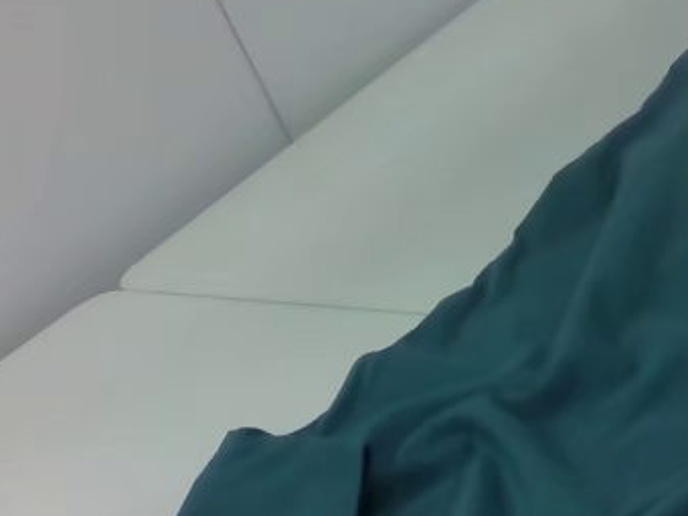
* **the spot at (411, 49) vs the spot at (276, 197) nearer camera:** the spot at (276, 197)
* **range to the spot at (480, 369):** 55.2 centimeters
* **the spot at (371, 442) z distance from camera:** 53.4 centimeters
